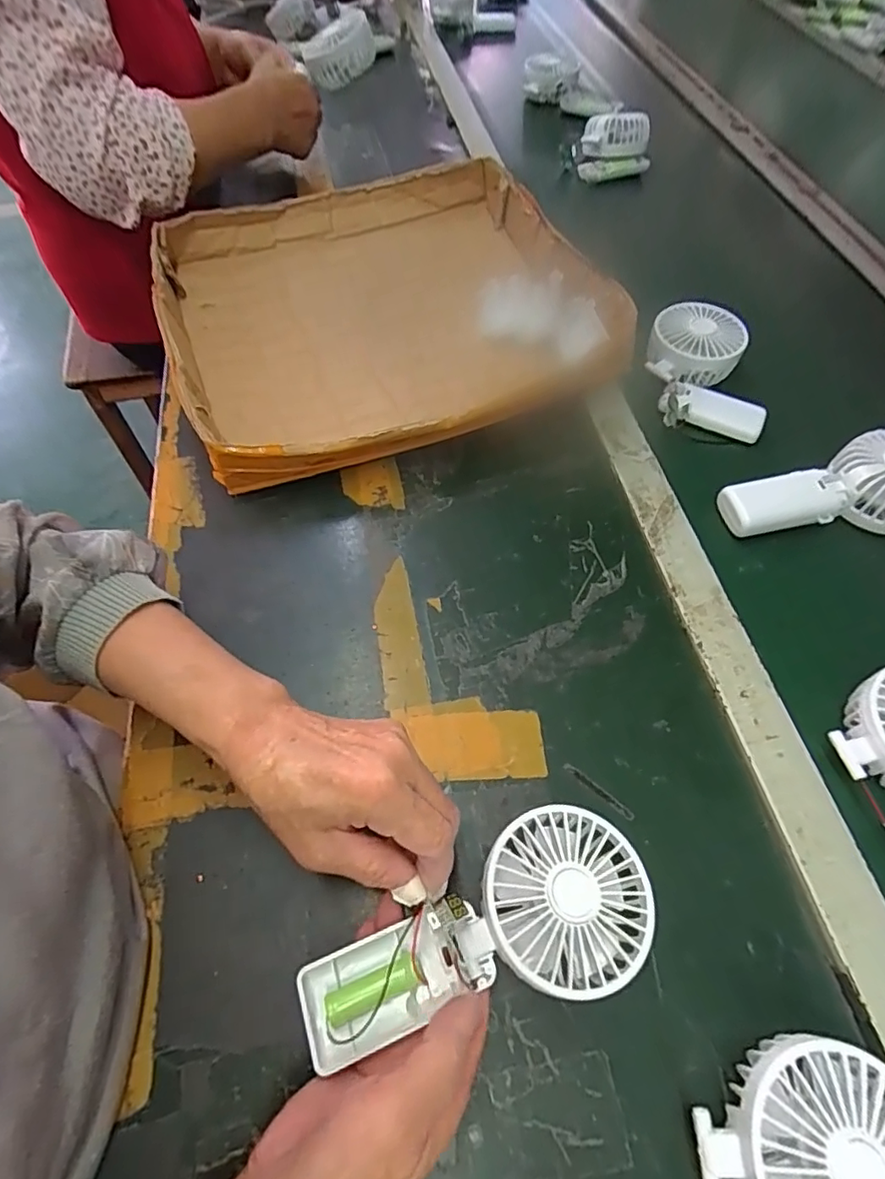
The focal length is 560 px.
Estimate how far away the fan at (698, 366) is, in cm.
53.7
